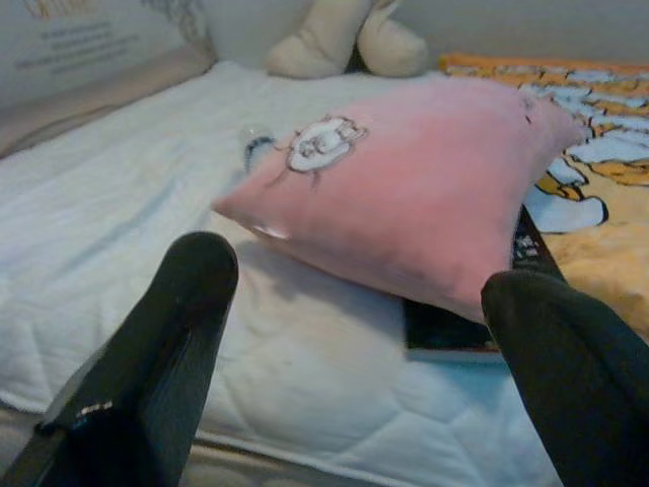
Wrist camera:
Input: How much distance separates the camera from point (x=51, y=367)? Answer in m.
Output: The estimated depth of point (x=51, y=367) from the camera is 0.355 meters.
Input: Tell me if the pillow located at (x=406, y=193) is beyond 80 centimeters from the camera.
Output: No
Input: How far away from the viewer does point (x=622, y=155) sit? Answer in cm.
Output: The distance between the lens and point (x=622, y=155) is 62.1 centimeters.
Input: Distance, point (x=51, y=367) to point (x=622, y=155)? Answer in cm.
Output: Taking depth into account, point (x=51, y=367) and point (x=622, y=155) are 77.4 centimeters apart.
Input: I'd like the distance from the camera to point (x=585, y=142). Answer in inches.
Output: In this image, the depth of point (x=585, y=142) is roughly 26.7 inches.
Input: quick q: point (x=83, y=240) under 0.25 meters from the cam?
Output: No
